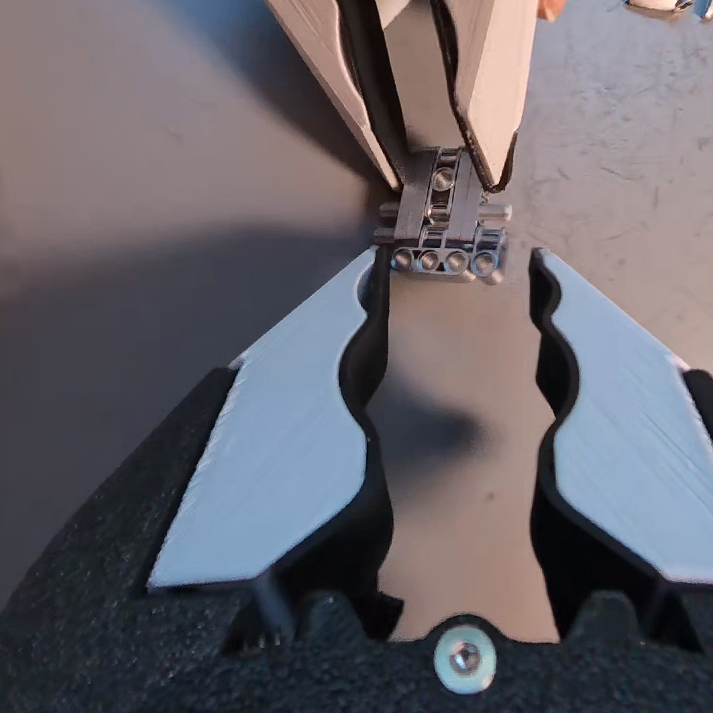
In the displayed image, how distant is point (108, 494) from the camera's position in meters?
0.08

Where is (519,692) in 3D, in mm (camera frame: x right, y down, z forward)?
(16, 31, 50)

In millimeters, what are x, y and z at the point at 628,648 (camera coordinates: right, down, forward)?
(27, 29, 51)

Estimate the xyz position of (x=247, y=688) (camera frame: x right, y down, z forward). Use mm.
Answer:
(-9, 30, 55)

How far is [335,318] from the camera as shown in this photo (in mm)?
109

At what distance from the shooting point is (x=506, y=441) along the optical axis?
6.11 inches

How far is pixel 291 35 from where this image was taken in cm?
13.6

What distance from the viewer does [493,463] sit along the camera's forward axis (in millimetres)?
155

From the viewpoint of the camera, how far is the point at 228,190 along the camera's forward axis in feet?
0.53

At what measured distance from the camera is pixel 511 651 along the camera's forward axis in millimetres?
53

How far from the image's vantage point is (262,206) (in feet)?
0.53

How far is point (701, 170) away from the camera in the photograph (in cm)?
16.0
